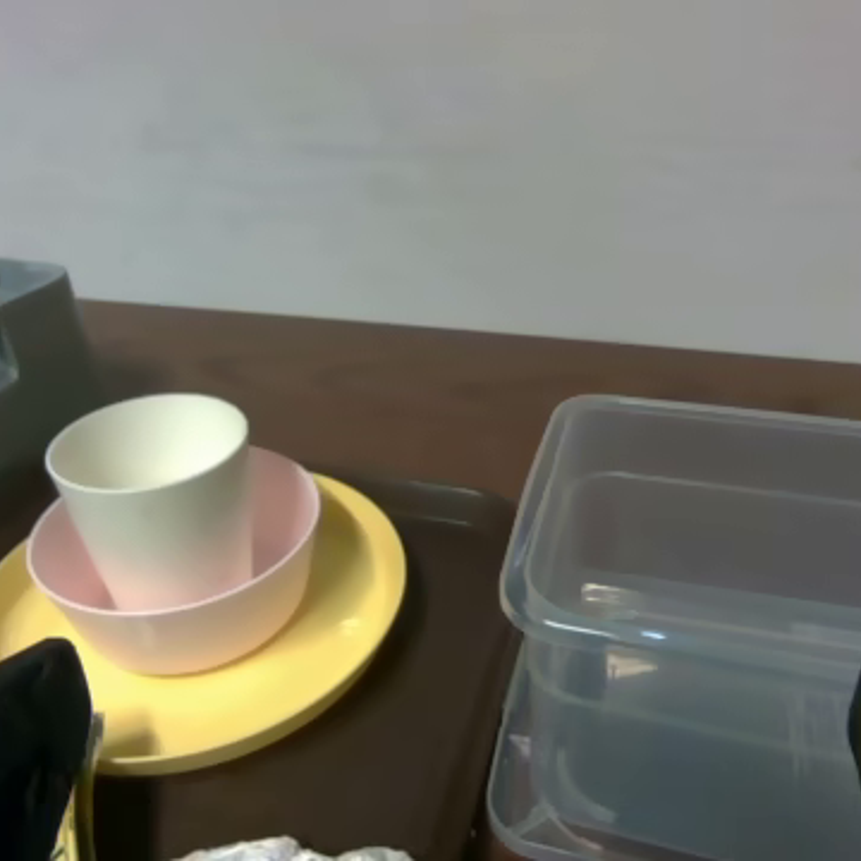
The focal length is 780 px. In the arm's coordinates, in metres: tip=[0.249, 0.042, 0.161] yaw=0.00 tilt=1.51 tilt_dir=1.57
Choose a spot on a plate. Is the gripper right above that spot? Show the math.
Plate: at (350, 601)
Spot straight below the gripper: below the image
Offset right in the image: about -0.058 m
Offset up in the image: about 0.200 m
Image right, in the arm's axes = (cos(yaw), sin(yaw)) = (cos(0.00), sin(0.00)) = (1.000, 0.000)
Image up, in the arm's axes = (-sin(yaw), cos(yaw)) = (0.000, 1.000)
Move = offset right * image right + offset up * image up = -0.058 * (1.000, 0.000) + 0.200 * (0.000, 1.000) = (-0.058, 0.200) m
New position = tip + move = (0.249, 0.042) + (-0.058, 0.200) = (0.191, 0.242) m
Length of the move = sqrt((-0.058)^2 + 0.200^2) = 0.208 m
Lined up (within 0.02 m)? 0.208 >= 0.02, so no
